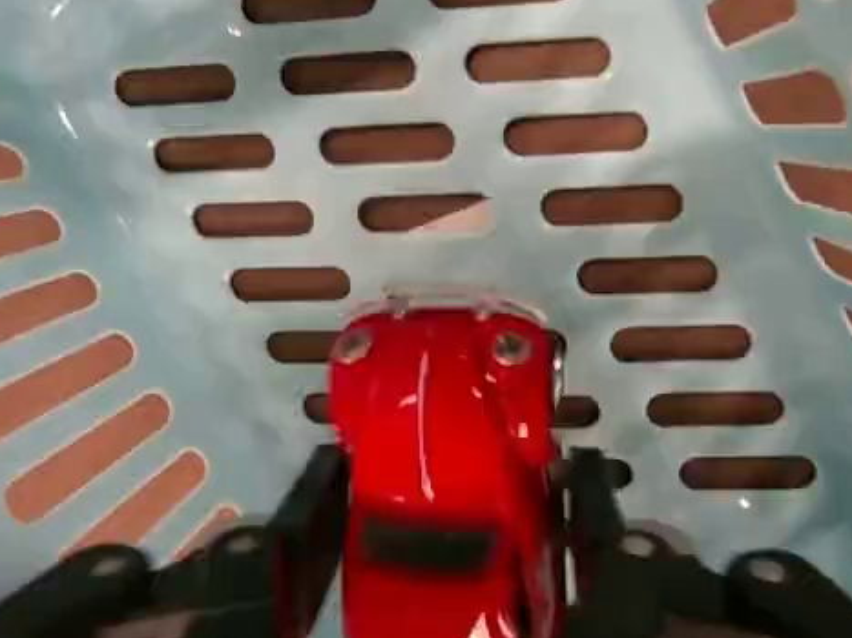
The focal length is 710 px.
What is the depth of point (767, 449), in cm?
20.2
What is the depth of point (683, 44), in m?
0.180
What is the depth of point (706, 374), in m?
0.199
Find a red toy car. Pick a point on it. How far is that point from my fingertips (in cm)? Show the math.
Where the fingertips would meet: pixel (461, 480), depth ≈ 15.6 cm
Red toy car: pixel (446, 394), depth ≈ 12.9 cm
Ahead = object depth - fingertip depth = 12.9 - 15.6 = -2.7 cm
Right of the fingertips ≈ -0.1 cm
Down from the fingertips ≈ -2.4 cm
Distance = sqrt(ahead^2 + right^2 + down^2) = sqrt((-2.7)^2 + (-0.1)^2 + (-2.4)^2) = 3.6 cm
